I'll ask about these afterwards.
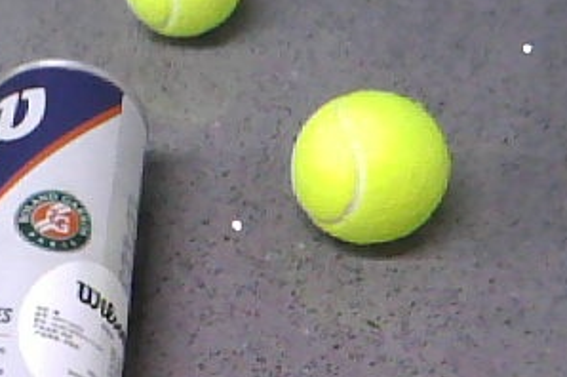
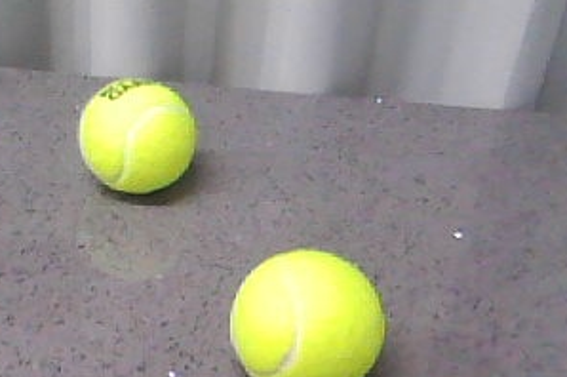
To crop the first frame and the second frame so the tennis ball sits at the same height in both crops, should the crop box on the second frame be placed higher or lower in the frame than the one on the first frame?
lower
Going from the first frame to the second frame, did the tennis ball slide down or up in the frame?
down
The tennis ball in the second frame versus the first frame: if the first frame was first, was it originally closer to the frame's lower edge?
no
